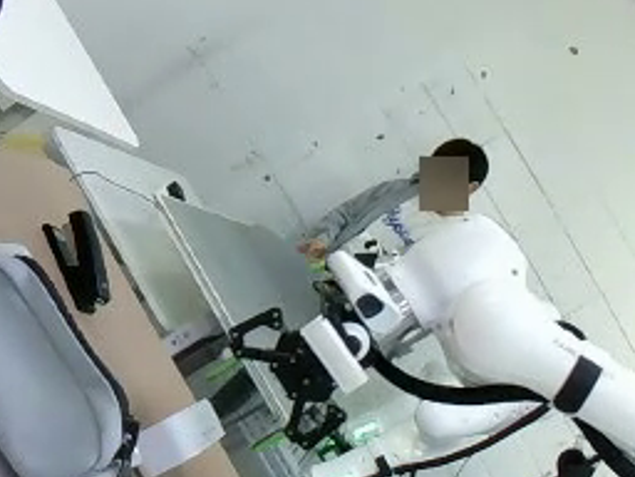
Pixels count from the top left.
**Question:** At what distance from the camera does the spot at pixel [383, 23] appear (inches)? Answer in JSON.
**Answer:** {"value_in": 123.3}

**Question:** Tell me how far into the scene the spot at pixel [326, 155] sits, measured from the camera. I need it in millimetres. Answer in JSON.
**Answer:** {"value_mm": 3098}

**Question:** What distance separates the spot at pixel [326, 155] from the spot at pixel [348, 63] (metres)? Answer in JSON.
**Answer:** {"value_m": 0.340}

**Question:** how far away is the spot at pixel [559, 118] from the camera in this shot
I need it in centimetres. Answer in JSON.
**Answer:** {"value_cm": 306.4}

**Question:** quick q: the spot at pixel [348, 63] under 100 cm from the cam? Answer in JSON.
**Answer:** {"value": false}

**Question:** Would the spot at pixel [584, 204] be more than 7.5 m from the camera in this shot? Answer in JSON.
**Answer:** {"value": false}

